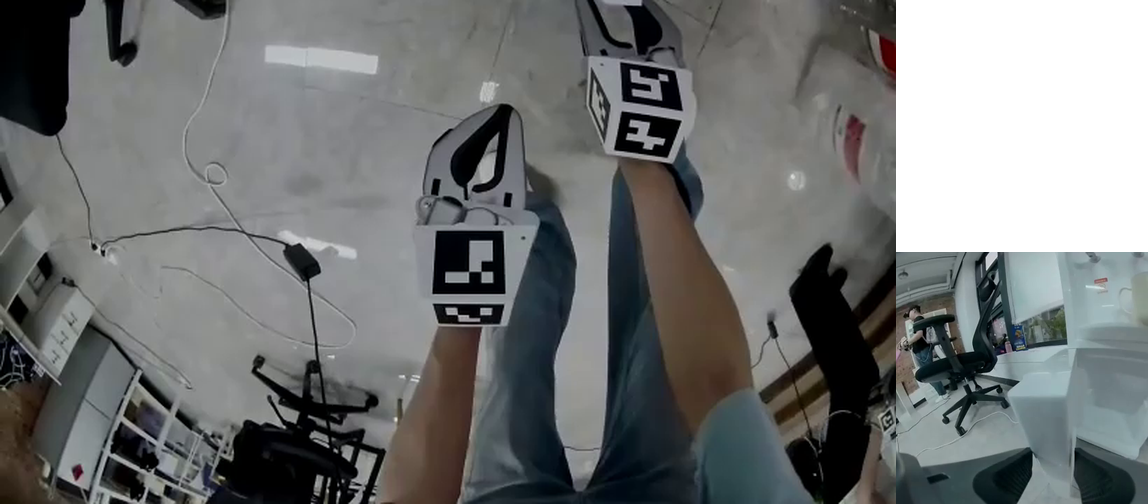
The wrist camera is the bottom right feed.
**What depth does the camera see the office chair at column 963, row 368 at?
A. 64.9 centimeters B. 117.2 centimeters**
A

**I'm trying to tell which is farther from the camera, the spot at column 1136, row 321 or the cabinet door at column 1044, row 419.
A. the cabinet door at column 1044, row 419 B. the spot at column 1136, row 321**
B

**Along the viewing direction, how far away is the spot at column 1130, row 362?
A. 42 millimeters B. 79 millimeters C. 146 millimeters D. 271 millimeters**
C

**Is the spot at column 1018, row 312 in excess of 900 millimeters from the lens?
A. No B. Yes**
B

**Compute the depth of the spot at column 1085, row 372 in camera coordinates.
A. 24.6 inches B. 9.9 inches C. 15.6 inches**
B

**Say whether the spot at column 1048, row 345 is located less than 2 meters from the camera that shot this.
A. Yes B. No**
A

